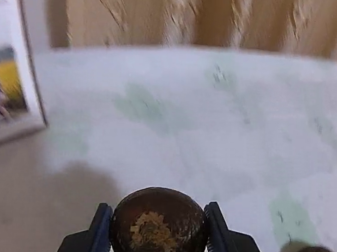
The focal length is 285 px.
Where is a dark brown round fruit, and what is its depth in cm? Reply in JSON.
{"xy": [157, 241], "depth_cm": 10.3}
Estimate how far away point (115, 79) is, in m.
0.329
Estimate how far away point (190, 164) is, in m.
0.258
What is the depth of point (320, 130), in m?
0.314
